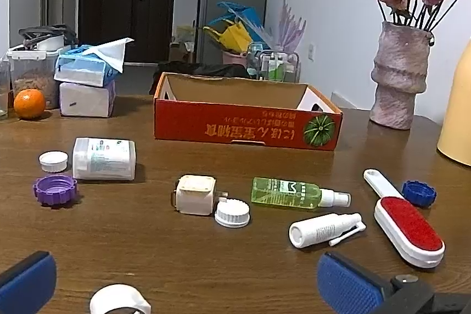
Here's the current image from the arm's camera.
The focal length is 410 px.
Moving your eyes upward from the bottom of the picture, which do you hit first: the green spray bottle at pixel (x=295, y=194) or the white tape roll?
the white tape roll

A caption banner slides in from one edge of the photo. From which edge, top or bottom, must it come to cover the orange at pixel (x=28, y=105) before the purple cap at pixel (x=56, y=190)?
top

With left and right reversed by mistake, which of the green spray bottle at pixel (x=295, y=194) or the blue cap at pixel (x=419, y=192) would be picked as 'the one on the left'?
the blue cap

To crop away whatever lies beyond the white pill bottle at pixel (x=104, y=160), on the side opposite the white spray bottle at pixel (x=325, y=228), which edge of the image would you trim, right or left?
left

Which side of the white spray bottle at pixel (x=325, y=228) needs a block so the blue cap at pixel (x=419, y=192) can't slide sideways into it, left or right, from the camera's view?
right

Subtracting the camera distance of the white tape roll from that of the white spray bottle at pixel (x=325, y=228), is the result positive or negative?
positive

